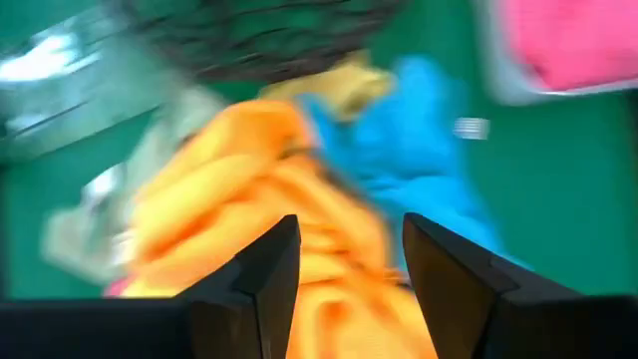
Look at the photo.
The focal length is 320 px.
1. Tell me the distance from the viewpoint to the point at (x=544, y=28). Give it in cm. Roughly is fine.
About 28 centimeters from the camera.
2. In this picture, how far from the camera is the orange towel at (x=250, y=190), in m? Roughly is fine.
0.23 meters or so.
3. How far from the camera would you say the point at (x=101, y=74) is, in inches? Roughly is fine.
It's roughly 16 inches from the lens.
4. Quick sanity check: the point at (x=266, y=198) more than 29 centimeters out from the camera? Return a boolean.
false
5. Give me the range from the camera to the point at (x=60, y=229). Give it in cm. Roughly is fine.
The camera is 38 centimeters from the point at (x=60, y=229).
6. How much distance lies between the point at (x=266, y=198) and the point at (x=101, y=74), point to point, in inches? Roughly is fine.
The distance is about 12 inches.
